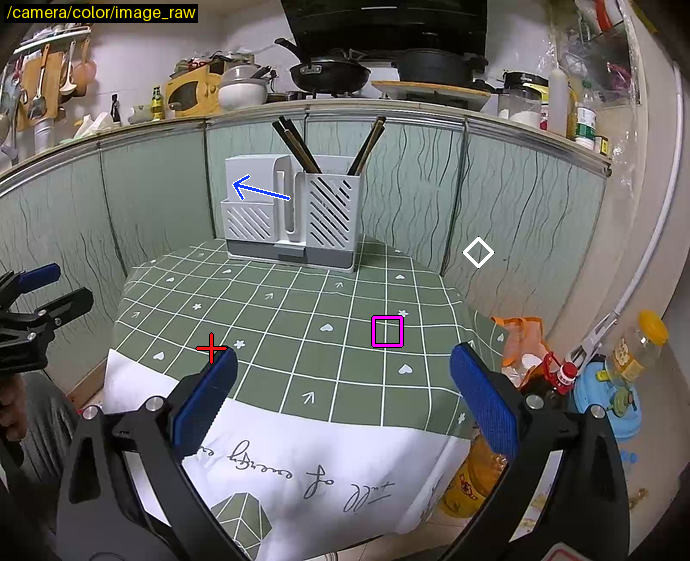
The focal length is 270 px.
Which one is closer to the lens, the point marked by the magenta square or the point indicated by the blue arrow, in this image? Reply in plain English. Should be the point marked by the magenta square.
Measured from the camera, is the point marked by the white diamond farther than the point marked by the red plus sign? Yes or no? Yes.
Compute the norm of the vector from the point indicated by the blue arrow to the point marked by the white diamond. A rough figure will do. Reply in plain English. Around 0.62m, point to point.
